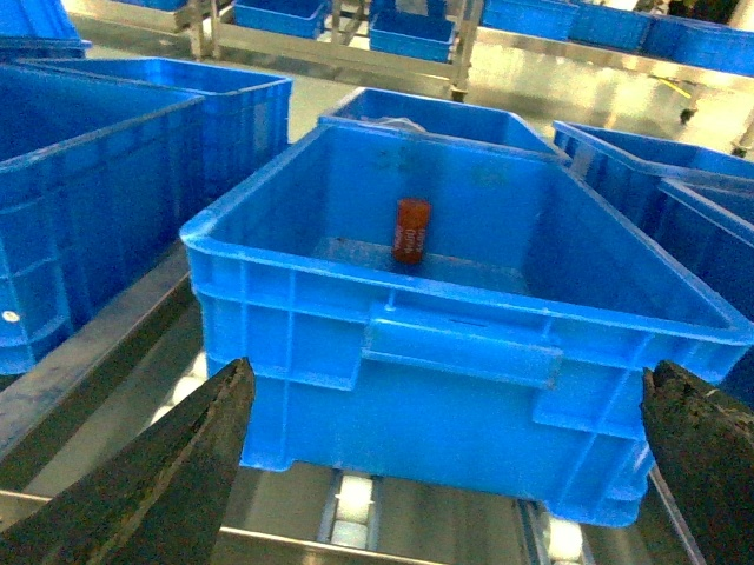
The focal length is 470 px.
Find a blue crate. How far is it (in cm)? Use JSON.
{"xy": [477, 367], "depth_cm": 24.8}
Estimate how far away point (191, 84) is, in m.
1.019
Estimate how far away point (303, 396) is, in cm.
28.8
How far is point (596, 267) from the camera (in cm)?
44.2
